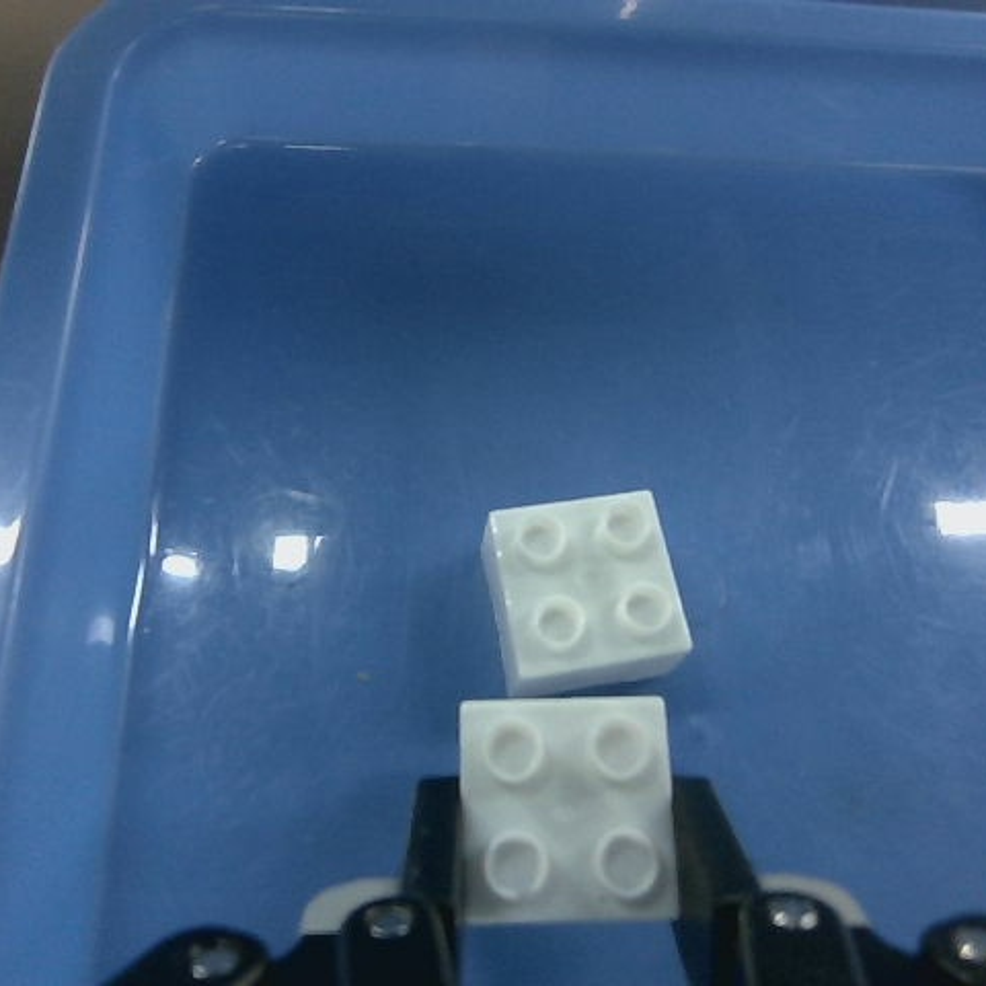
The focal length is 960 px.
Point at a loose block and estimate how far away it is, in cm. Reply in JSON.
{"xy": [586, 588], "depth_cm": 17.3}
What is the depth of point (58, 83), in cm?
20.0
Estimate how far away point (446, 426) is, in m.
0.207
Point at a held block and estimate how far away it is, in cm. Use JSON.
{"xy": [570, 808], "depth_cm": 14.4}
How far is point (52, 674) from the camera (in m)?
0.163
